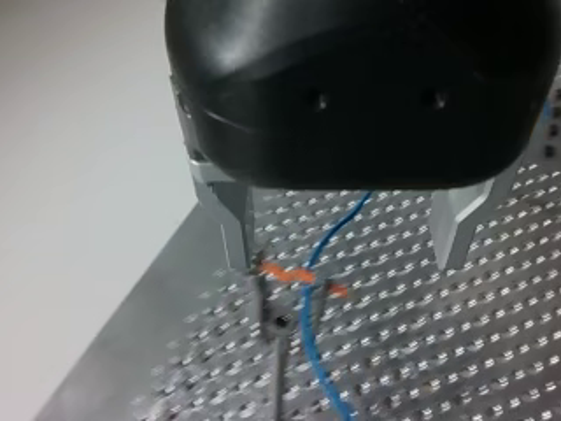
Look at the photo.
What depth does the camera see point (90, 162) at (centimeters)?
The depth is 46.0 cm.
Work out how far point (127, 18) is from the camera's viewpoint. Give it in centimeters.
60.6 cm.
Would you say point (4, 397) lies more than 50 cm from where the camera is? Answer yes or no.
no
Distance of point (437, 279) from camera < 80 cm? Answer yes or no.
yes
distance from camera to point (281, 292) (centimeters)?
About 38.0 cm from the camera.
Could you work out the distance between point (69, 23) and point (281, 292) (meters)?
roughly 0.410 m
